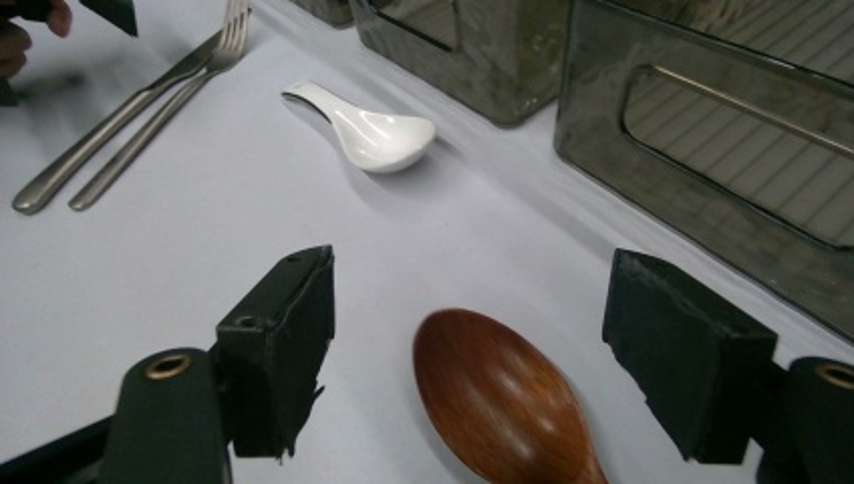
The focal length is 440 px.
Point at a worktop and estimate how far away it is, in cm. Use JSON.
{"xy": [152, 283], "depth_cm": 20.3}
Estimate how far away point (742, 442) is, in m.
0.07
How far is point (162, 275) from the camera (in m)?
0.20
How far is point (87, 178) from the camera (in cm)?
26.0
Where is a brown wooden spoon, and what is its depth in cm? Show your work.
Position in the image: (498, 398)
Endpoints: (435, 427), (566, 381)
Span in pixels = √((566 - 435)² + (427 - 381)²) = 139 px
Actual span ≈ 4.4 cm
Depth = focal length × actual span / span in pixels = 440 × 4.4 / 139 = 13.9 cm
